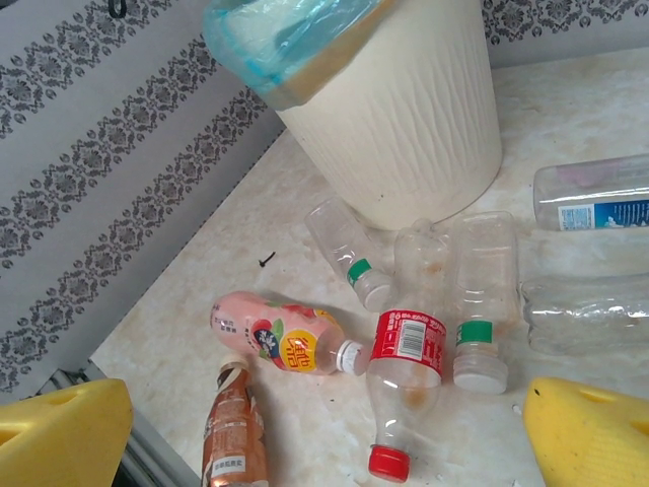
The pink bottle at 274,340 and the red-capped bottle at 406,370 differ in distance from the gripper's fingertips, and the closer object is the red-capped bottle.
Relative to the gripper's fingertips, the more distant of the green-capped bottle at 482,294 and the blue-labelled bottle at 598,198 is the blue-labelled bottle.
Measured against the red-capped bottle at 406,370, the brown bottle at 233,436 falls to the left in the image.
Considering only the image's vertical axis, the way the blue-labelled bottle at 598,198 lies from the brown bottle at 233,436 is up.
